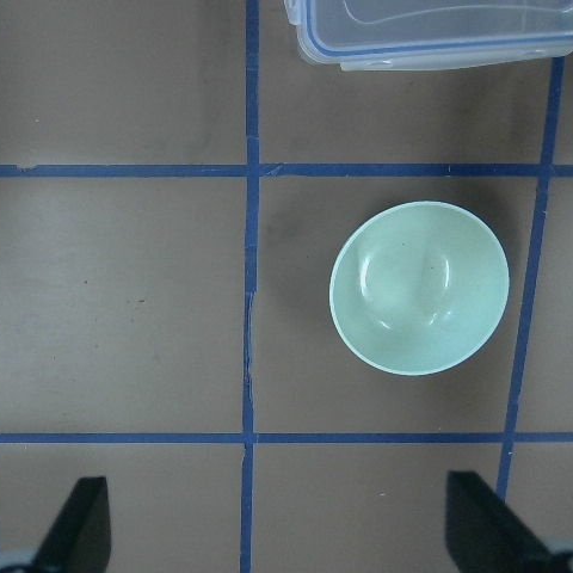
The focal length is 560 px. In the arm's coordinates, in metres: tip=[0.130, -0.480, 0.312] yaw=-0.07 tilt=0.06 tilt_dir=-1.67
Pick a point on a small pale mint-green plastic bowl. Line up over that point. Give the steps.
Small pale mint-green plastic bowl: at (419, 277)
Where the gripper would land: (248, 290)
Offset right in the picture: about 0.142 m
Offset up in the picture: about 0.008 m
Picture right, in the arm's axes = (cos(yaw), sin(yaw)) = (cos(-0.07), sin(-0.07)) = (0.998, -0.070)
Picture up, in the arm's axes = (-sin(yaw), cos(yaw)) = (0.070, 0.998)
Move = offset right * picture right + offset up * picture up = 0.142 * (0.998, -0.070) + 0.008 * (0.070, 0.998) = (0.142, -0.002) m
Goal = tip + move = (0.130, -0.480) + (0.142, -0.002) = (0.272, -0.482) m
Distance to move = sqrt(0.142^2 + (-0.002)^2) = 0.142 m
Lined up to begin with (within 0.02 m)? 0.142 >= 0.02, so no
